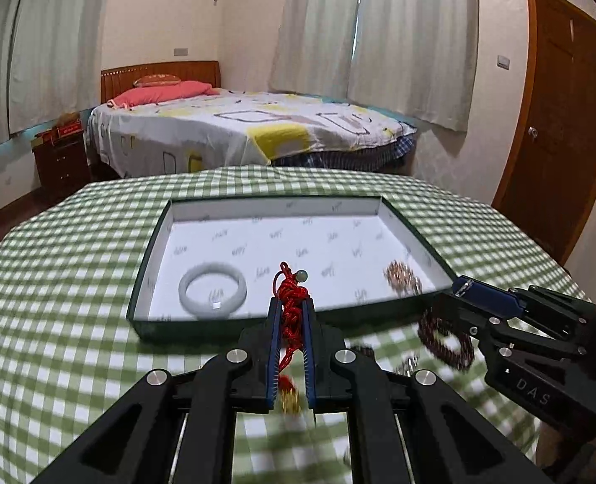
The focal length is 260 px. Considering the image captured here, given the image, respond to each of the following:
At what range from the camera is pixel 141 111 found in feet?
3.640

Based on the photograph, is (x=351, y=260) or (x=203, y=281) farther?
(x=351, y=260)

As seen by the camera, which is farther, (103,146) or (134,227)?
(103,146)

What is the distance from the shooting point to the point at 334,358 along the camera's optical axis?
0.238 ft

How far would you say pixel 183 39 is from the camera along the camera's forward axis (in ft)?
6.033

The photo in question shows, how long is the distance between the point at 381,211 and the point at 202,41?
290.0cm

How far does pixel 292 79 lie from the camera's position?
183.3 centimetres

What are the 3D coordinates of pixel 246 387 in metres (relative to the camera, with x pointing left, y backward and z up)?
(0.014, -0.063, -0.041)

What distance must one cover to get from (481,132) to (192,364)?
6.087 ft

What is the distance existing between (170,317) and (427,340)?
9.53 inches

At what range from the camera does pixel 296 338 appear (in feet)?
0.355

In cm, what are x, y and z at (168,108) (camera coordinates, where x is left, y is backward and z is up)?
(65.9, -107.8, 68.8)

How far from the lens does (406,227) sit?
0.341m

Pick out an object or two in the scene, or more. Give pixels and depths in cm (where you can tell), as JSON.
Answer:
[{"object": "red knotted cord charm", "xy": [291, 308]}, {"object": "bench", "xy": [62, 308]}, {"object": "dark red bead bracelet", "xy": [445, 341]}, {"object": "dark green tray", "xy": [225, 332], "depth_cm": 19.1}, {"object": "pale bangle", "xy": [212, 291]}]

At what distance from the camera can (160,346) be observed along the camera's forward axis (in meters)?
0.185

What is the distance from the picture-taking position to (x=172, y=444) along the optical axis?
0.154ft

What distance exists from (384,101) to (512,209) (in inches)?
45.95

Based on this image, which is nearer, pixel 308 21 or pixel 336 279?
pixel 336 279
